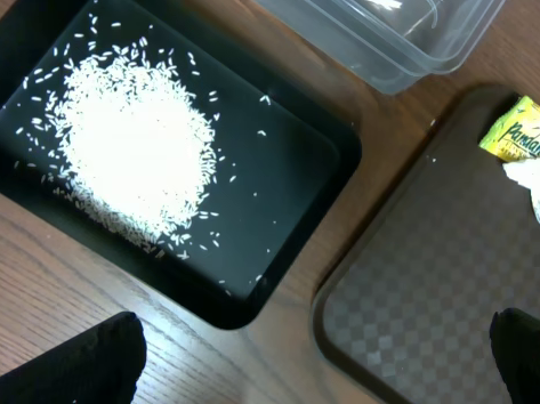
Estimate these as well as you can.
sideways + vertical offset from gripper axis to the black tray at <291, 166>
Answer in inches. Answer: Left by 0.8 inches, then down by 1.8 inches
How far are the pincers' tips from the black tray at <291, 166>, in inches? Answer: About 9.4 inches
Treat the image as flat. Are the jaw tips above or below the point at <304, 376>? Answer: Above
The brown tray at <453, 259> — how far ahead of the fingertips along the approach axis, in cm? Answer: About 21.1 centimetres
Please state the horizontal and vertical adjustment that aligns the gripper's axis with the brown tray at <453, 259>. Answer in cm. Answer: Right by 12.7 centimetres, then down by 12.7 centimetres
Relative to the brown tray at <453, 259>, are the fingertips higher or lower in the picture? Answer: Lower
